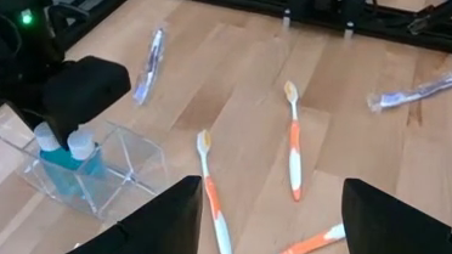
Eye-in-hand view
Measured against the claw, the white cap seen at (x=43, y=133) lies left.
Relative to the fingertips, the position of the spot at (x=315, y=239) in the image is lower.
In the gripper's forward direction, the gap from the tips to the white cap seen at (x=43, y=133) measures 23.8 cm.
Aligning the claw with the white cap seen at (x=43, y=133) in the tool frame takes 18.7 cm left and 7.4 cm down.
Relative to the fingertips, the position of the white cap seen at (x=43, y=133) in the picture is higher.
